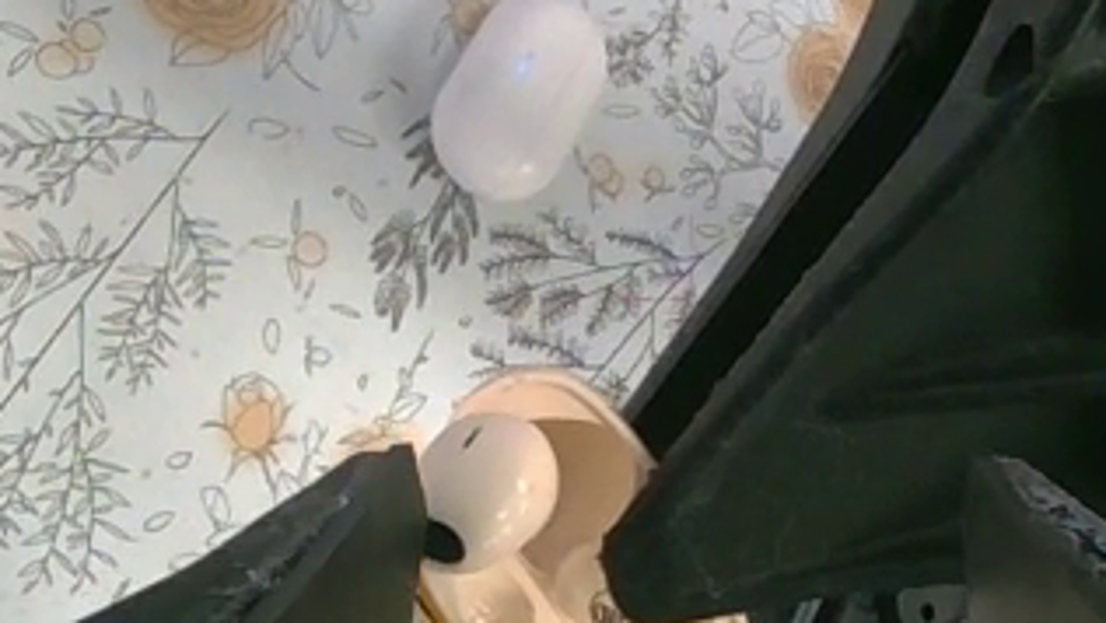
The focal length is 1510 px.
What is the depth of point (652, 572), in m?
0.179
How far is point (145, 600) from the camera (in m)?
0.102
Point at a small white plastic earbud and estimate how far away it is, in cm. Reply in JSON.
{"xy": [488, 460], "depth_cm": 16.3}
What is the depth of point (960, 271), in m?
0.172
